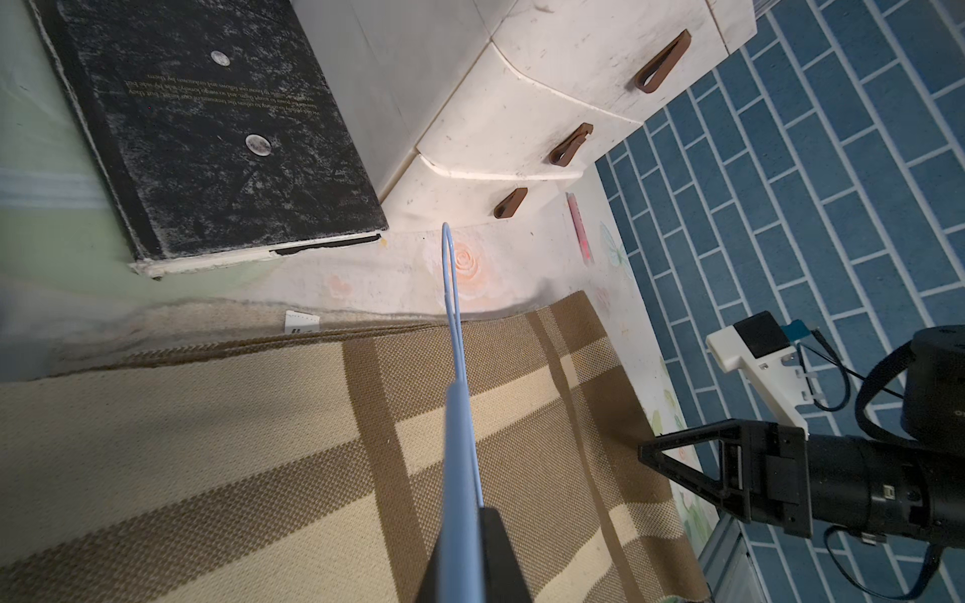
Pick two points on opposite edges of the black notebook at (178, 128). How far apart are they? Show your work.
Real size ≈ 16.0 cm
Edge pixels: (97, 161), (321, 71)
Size in the image = √((321 - 97)² + (161 - 71)²) = 241 px
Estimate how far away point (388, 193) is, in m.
0.265
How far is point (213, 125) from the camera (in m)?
0.205
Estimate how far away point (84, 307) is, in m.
0.159
